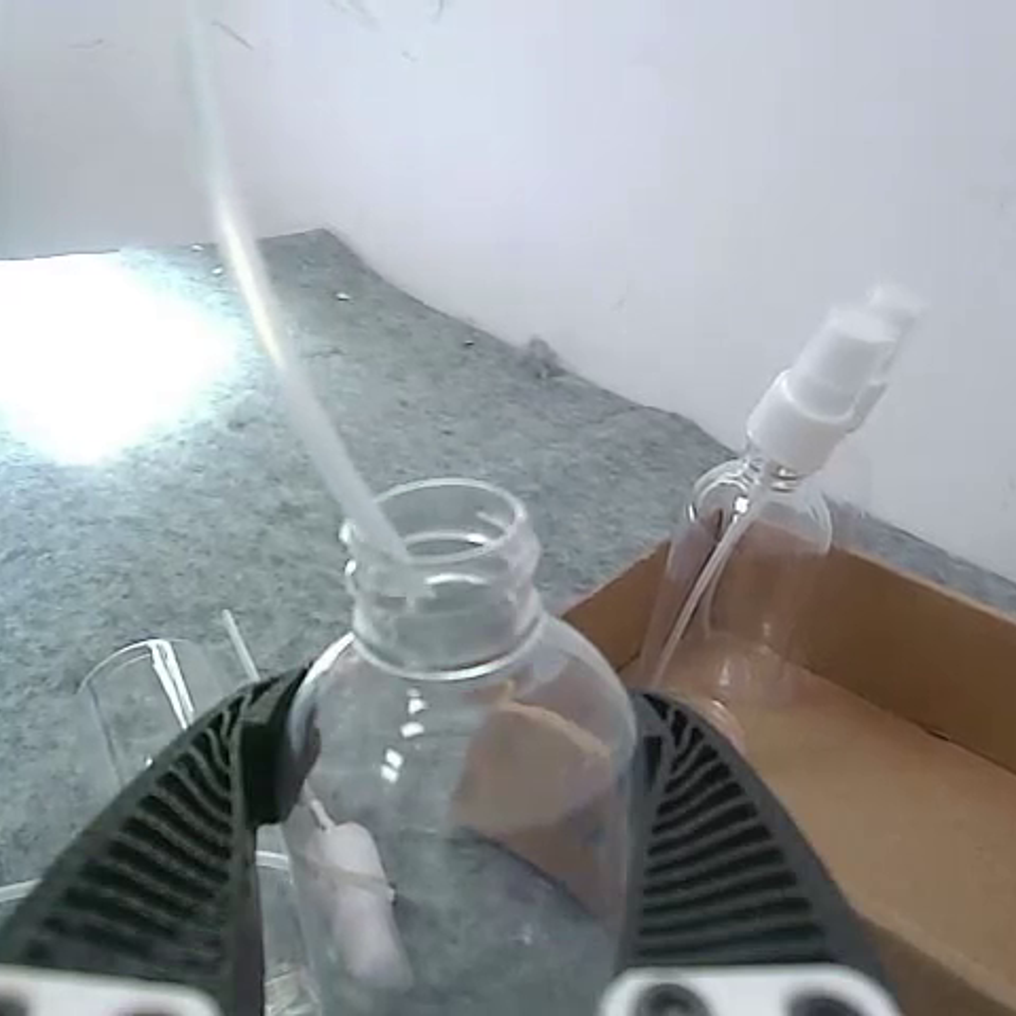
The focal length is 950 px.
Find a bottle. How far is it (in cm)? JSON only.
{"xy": [464, 731], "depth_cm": 11.0}
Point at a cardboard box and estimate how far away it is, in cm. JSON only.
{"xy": [949, 756], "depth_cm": 33.5}
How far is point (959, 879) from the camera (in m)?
0.287
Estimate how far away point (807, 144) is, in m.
0.496
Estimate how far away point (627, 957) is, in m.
0.087
